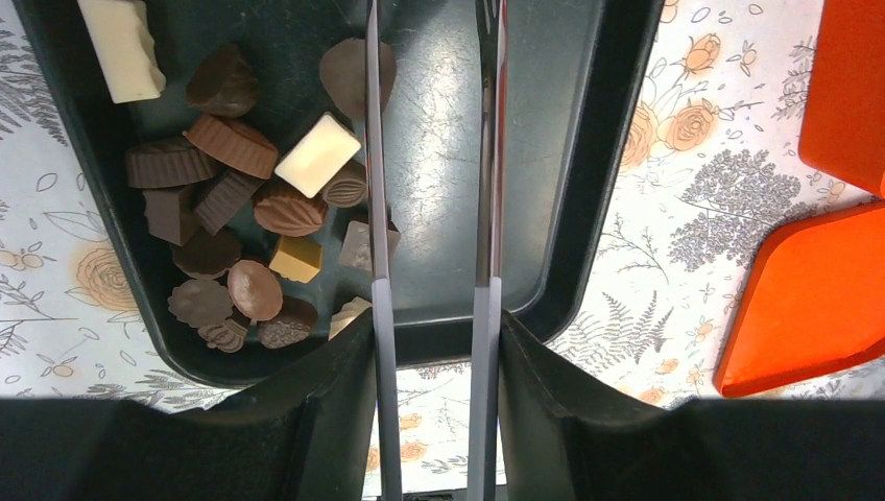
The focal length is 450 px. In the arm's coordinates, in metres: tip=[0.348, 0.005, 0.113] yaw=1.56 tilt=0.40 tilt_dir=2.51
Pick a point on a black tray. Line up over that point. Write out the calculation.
Black tray: pixel (579, 41)
Spot straight below the gripper: (438, 312)
Offset right in the image ~ 0.093 m
Offset up in the image ~ 0.070 m
Image right, in the arm's axes = (cos(yaw), sin(yaw)) = (cos(1.56), sin(1.56)) = (0.011, 1.000)
Image up, in the arm's axes = (-sin(yaw), cos(yaw)) = (-1.000, 0.011)
Move = offset right * image right + offset up * image up = 0.093 * (0.011, 1.000) + 0.070 * (-1.000, 0.011) = (-0.069, 0.094) m
New position = tip + move = (0.348, 0.005) + (-0.069, 0.094) = (0.279, 0.099) m
Distance to move = sqrt((-0.069)**2 + 0.094**2) = 0.117 m
Lined up to begin with (within 0.02 m)? 0.117 >= 0.02, so no
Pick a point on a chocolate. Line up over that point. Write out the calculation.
Chocolate: pixel (222, 93)
Spot straight below the gripper: (438, 312)
Offset right in the image ~ -0.066 m
Offset up in the image ~ 0.057 m
Image right, in the arm's axes = (cos(yaw), sin(yaw)) = (cos(1.56), sin(1.56)) = (0.011, 1.000)
Image up, in the arm's axes = (-sin(yaw), cos(yaw)) = (-1.000, 0.011)
Move = offset right * image right + offset up * image up = -0.066 * (0.011, 1.000) + 0.057 * (-1.000, 0.011) = (-0.058, -0.065) m
New position = tip + move = (0.348, 0.005) + (-0.058, -0.065) = (0.290, -0.060) m
Distance to move = sqrt((-0.058)**2 + (-0.065)**2) = 0.087 m
Lined up to begin with (within 0.02 m)? 0.087 >= 0.02, so no
